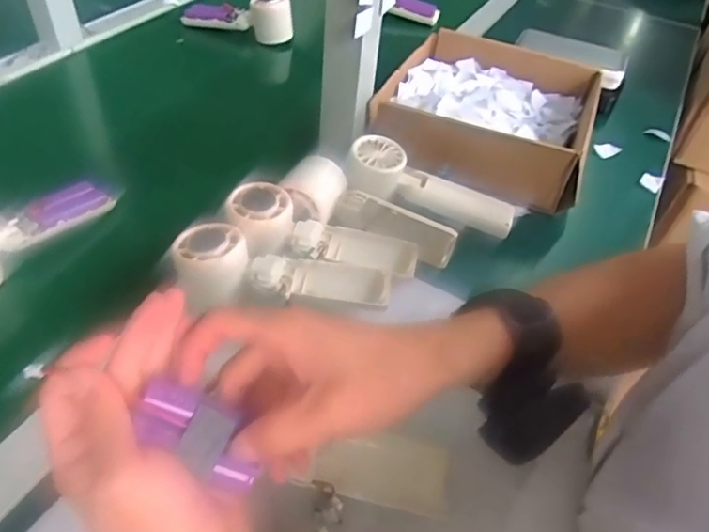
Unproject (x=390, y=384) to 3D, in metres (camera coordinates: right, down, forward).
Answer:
(0.017, 0.059, 0.273)

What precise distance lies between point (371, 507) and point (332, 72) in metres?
0.375

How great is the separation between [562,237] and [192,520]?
17.76 inches

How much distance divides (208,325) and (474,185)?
0.360 m

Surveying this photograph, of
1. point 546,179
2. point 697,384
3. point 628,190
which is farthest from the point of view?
point 628,190

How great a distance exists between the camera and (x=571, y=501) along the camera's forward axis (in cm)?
34.7

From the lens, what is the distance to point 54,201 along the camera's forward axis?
480mm

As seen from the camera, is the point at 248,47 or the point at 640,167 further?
the point at 248,47

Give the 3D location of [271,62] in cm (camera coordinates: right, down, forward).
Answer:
(-12.0, -29.4, 79.0)

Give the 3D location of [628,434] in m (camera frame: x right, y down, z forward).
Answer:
(0.160, 0.099, 0.329)

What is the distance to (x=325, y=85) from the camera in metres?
0.528

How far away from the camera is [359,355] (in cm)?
27.6

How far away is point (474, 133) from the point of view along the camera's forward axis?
0.525 metres

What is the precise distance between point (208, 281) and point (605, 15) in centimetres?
96.0

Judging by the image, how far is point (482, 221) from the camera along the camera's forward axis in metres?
0.511

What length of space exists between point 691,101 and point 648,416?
2.227ft

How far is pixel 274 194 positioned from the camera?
46.5cm

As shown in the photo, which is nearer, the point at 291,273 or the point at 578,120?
the point at 291,273

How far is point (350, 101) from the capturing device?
1.726ft

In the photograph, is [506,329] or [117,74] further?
[117,74]

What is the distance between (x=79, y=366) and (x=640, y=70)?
3.668 ft

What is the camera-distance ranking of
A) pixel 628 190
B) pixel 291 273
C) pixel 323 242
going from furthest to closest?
pixel 628 190
pixel 323 242
pixel 291 273

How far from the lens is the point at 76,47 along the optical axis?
2.332ft
